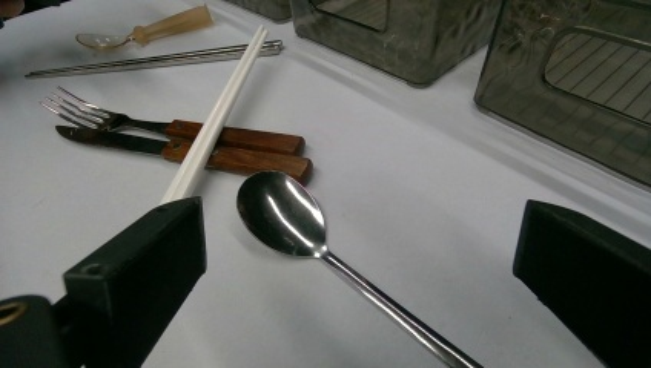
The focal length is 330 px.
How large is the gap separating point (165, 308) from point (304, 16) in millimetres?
271

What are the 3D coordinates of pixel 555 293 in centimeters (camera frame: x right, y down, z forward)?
(5.1, 2.4, 7.4)

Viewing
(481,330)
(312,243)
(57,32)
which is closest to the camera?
(481,330)

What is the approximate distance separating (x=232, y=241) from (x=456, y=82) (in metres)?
0.185

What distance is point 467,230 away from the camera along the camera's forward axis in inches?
6.18

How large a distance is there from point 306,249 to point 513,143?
0.436ft

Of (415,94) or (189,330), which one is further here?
(415,94)

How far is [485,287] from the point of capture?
139mm

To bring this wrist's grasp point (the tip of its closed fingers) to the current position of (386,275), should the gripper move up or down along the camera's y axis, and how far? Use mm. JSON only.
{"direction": "down", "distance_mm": 34}

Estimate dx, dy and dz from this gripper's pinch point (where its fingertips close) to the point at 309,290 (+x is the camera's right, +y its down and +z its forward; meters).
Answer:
(-0.016, 0.040, 0.034)

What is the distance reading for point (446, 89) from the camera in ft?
0.757

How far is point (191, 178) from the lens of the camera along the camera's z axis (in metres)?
0.182

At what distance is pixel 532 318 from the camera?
129 millimetres

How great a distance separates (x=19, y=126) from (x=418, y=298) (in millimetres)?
319

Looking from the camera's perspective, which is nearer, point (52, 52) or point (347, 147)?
point (347, 147)

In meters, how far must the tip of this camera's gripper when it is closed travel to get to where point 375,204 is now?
0.063

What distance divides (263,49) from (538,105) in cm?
21.9

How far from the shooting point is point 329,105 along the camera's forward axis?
0.233m

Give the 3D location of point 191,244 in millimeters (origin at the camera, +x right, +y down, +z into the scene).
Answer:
(-33, 15, 82)

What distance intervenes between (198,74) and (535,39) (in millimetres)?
244

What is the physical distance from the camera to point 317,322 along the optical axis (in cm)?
13.7

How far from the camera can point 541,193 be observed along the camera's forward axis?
0.546 feet

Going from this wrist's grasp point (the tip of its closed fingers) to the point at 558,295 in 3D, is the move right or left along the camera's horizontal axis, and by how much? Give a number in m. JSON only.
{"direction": "right", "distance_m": 0.043}

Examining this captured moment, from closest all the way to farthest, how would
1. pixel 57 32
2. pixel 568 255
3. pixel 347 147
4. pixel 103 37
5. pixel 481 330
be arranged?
1. pixel 568 255
2. pixel 481 330
3. pixel 347 147
4. pixel 103 37
5. pixel 57 32

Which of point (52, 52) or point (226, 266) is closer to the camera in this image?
point (226, 266)

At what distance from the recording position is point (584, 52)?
0.496 ft

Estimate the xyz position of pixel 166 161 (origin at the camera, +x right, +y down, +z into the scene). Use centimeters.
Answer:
(-10.2, -1.4, 21.3)
